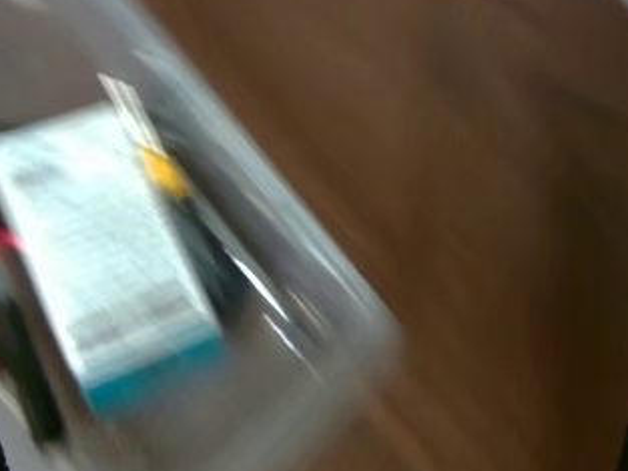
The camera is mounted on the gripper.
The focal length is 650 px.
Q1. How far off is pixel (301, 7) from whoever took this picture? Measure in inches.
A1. About 16.4 inches

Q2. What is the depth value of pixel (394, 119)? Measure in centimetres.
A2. About 42.0 centimetres

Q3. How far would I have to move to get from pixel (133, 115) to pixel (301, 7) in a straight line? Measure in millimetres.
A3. About 135 millimetres

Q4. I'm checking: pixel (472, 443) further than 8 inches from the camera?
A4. Yes

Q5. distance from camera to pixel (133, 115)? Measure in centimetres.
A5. About 35.8 centimetres

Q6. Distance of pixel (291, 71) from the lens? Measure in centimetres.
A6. About 40.9 centimetres

